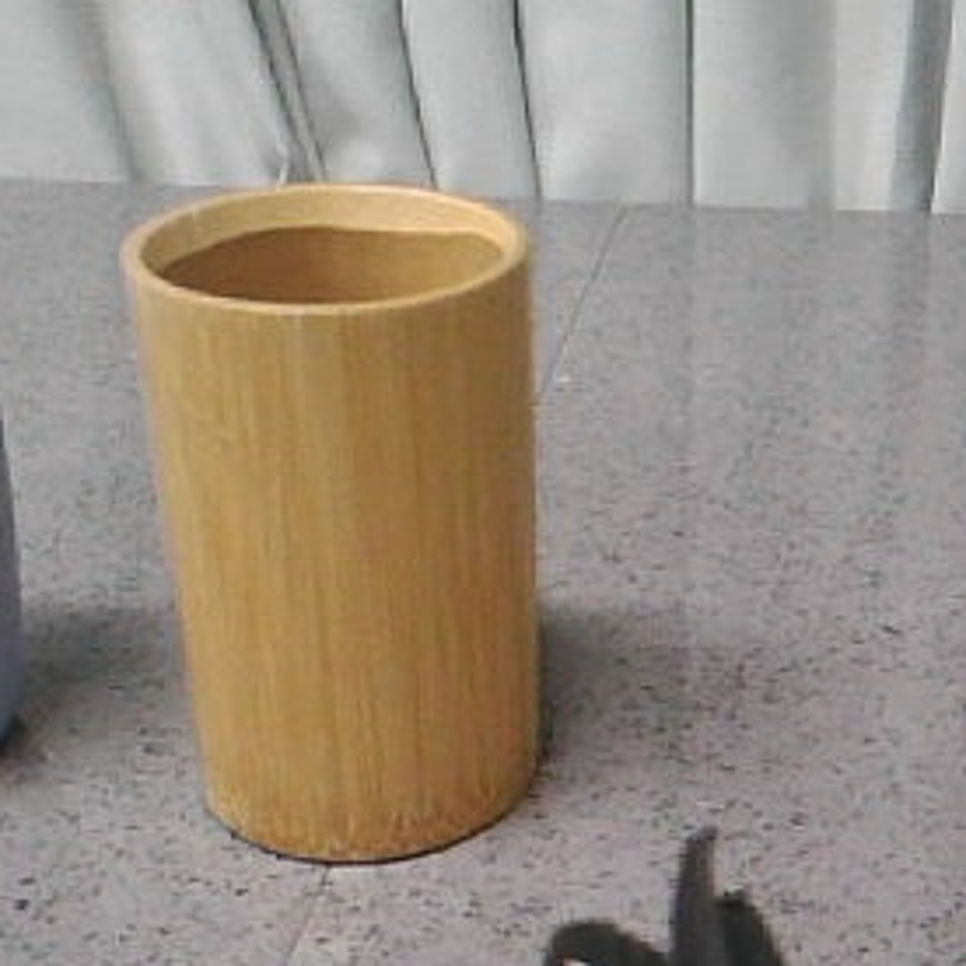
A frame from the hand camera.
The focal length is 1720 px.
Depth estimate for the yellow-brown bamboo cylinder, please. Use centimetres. around 32.1 centimetres
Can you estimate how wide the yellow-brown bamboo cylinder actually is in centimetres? around 7.6 centimetres
